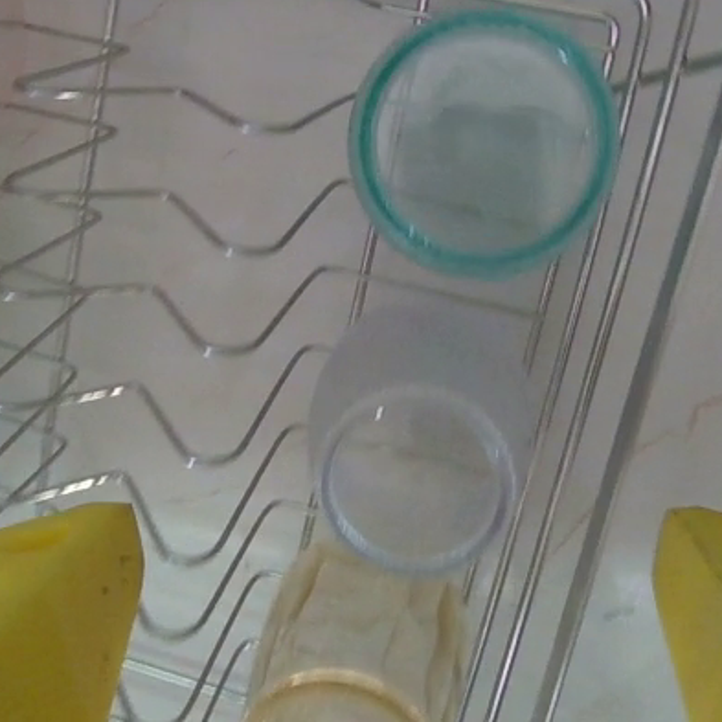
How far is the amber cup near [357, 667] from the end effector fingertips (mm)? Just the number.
125
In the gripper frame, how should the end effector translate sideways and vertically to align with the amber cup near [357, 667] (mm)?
10 to the left, 110 down
